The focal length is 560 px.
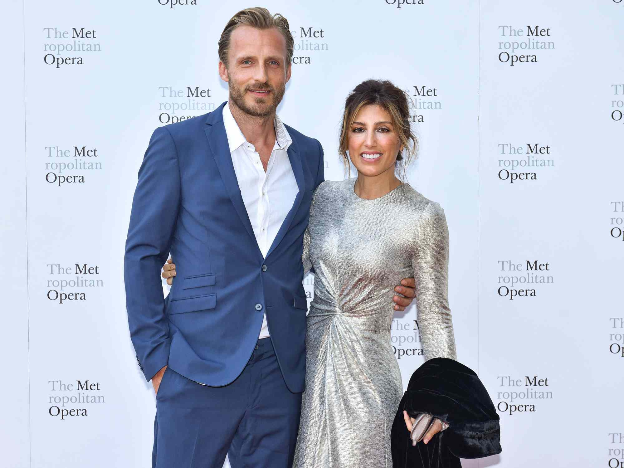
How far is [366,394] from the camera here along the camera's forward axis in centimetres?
180

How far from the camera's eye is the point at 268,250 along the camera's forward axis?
1.81 metres

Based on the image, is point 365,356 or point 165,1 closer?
point 365,356

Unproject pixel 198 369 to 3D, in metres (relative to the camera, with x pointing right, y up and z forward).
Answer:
(-0.35, -0.42, 1.72)

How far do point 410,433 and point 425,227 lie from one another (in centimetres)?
64

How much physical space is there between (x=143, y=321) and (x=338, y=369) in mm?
642

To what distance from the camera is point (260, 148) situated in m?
1.93

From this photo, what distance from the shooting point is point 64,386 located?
3.12 meters

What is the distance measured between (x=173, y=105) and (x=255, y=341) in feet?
5.94

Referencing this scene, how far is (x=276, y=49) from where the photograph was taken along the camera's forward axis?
1889 mm

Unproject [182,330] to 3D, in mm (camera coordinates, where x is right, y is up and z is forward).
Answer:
(-413, -309, 1787)

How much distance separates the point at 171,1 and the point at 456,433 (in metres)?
2.62

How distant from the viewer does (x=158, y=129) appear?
5.96 ft

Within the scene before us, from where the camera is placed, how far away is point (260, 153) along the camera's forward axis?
193cm

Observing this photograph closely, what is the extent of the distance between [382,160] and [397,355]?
1.68 metres

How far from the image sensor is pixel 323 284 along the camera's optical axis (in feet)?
6.32

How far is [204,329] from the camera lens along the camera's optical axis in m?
1.76

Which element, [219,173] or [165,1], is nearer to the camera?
[219,173]

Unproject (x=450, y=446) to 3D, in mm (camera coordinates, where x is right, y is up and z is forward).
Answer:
(406, -621, 1631)

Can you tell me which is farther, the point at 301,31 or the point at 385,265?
the point at 301,31

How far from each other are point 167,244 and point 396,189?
2.60ft
